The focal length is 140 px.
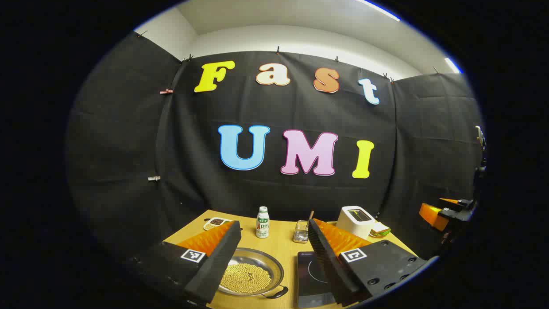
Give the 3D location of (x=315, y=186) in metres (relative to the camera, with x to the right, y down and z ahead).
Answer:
(0.264, 0.232, 0.863)

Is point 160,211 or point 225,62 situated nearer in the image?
point 160,211

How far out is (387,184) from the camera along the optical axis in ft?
2.790

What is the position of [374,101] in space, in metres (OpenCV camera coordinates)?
(0.771, -0.469, 0.817)

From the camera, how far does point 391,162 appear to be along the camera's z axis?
84.9 centimetres

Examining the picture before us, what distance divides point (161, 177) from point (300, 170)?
3.230ft

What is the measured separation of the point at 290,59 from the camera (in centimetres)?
84.7

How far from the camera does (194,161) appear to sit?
32.94 inches

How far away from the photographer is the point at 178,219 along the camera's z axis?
0.783m

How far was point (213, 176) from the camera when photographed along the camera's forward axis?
861mm

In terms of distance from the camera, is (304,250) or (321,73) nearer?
(304,250)

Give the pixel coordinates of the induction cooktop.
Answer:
(314, 279)

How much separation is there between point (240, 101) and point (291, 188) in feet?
2.359

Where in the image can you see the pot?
[249,273]

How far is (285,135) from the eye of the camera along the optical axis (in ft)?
2.839

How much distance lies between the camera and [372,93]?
81.7cm

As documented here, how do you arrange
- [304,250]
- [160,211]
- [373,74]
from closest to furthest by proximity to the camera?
[304,250] < [160,211] < [373,74]

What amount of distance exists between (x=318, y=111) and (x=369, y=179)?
664 mm

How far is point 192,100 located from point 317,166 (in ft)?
3.347
